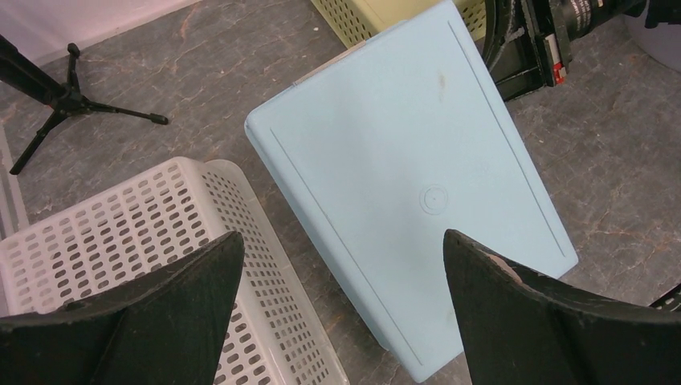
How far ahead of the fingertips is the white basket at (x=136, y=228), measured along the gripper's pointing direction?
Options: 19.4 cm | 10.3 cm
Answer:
10.3 cm
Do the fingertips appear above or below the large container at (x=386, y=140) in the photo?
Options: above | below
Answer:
below
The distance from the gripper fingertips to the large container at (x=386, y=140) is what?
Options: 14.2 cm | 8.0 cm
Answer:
14.2 cm
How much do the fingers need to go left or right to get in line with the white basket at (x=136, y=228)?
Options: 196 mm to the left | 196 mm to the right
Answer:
196 mm to the left
